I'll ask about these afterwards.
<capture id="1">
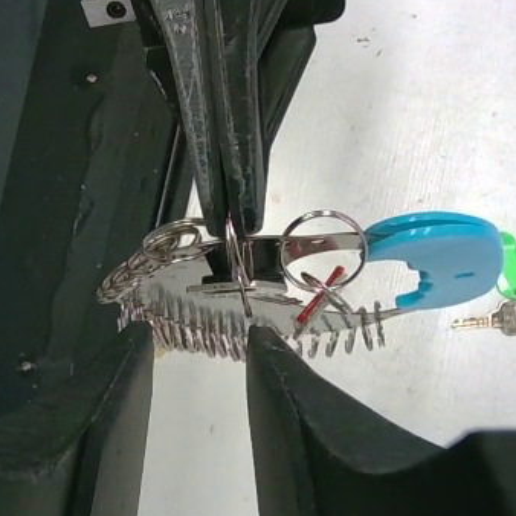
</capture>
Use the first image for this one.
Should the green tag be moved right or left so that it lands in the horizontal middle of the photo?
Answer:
Left
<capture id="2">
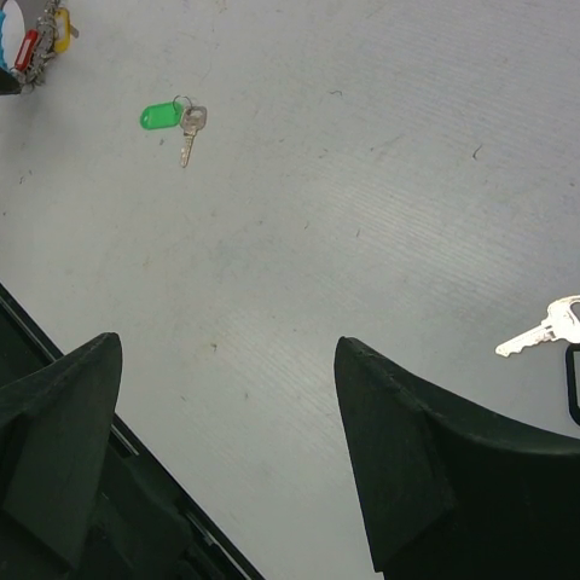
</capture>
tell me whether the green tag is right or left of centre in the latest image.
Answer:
Left
